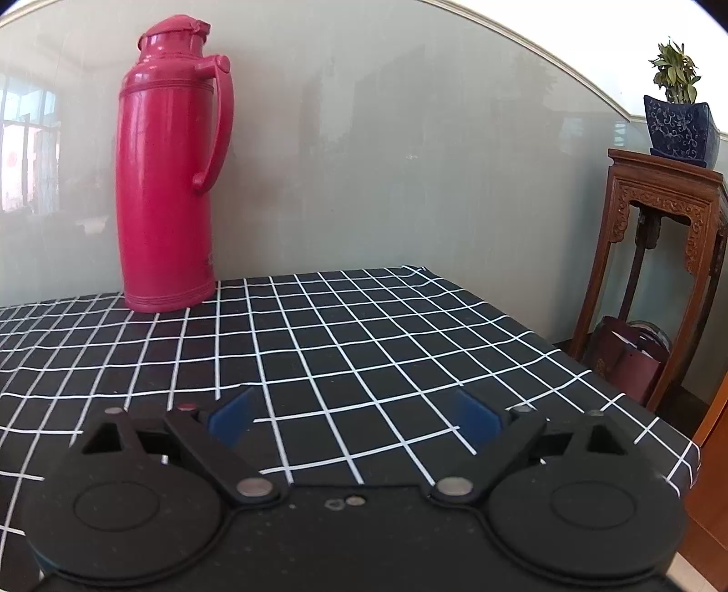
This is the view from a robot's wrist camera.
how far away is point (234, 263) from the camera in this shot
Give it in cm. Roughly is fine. That's 50 cm.
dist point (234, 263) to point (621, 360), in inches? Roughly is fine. I get 32 in.
